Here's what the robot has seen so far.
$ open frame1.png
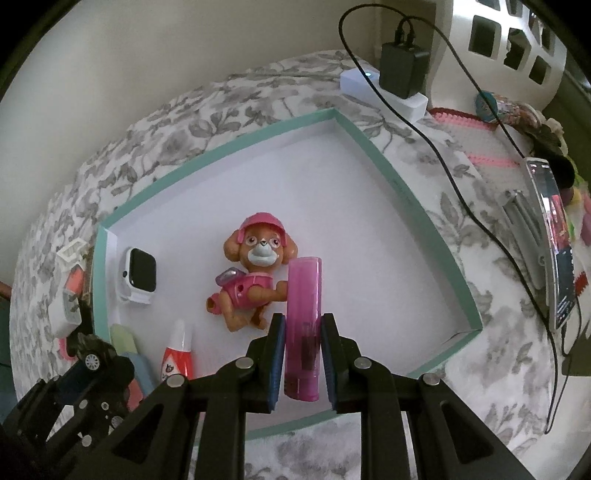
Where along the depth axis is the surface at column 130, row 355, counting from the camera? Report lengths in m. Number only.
0.140
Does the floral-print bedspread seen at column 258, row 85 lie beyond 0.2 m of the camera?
yes
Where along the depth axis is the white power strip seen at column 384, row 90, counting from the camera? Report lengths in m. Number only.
0.201
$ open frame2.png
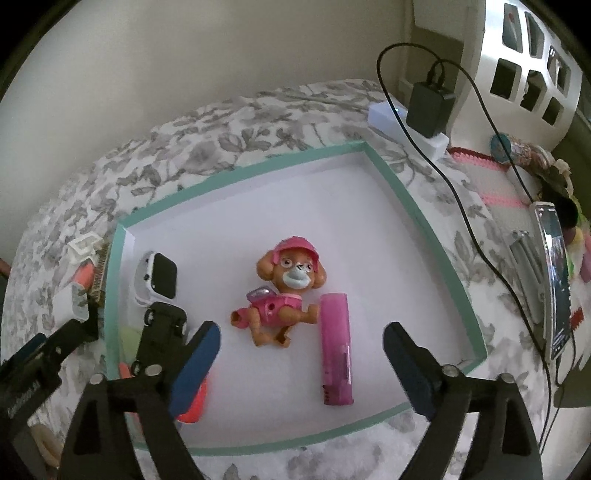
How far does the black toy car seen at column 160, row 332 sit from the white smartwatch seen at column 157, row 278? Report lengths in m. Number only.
0.047
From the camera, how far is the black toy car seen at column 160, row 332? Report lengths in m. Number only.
0.139
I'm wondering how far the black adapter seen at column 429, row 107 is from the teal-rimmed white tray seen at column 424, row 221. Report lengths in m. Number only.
0.149
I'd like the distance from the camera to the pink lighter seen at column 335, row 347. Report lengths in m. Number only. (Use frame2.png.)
0.146
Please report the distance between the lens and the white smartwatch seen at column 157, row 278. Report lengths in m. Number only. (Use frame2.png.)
0.162
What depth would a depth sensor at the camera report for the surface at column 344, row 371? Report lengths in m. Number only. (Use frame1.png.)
0.076
